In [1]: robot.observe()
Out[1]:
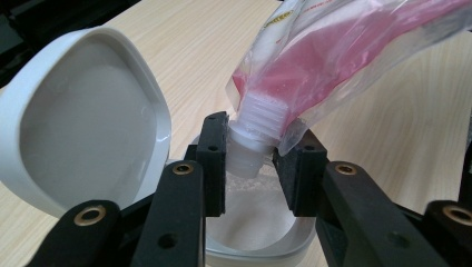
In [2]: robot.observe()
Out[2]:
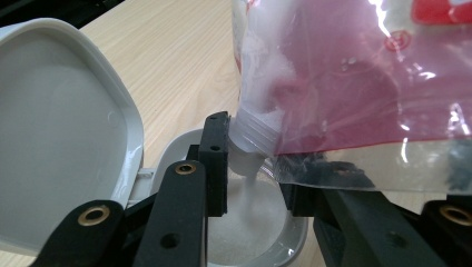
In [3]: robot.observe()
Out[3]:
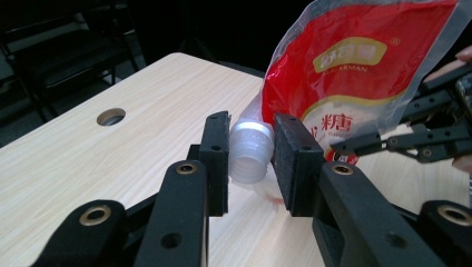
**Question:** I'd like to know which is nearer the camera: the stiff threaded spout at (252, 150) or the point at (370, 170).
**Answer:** stiff threaded spout at (252, 150)

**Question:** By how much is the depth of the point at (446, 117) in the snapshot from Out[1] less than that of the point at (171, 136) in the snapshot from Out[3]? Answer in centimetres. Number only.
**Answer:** 13.3

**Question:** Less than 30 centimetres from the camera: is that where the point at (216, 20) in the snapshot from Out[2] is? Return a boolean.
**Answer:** False

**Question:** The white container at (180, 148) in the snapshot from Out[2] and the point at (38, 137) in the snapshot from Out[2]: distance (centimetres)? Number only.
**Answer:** 5.6

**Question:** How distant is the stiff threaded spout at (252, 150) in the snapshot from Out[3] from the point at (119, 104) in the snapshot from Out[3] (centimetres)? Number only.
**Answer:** 42.4

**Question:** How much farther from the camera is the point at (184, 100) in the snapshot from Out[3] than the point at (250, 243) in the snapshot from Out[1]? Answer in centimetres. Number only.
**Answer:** 26.8

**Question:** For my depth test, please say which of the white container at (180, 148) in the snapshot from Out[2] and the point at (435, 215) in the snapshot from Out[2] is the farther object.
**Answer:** white container at (180, 148) in the snapshot from Out[2]

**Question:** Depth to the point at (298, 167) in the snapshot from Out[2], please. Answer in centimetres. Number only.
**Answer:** 8.1

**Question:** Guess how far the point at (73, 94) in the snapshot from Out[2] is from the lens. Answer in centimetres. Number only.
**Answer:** 9.9

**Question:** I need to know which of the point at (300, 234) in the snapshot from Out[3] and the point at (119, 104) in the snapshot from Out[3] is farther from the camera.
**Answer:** point at (119, 104) in the snapshot from Out[3]

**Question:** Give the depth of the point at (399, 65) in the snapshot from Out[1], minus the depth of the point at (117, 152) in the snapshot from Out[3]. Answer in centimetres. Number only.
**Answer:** -5.5

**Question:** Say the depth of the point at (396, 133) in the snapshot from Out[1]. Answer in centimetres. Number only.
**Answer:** 24.9

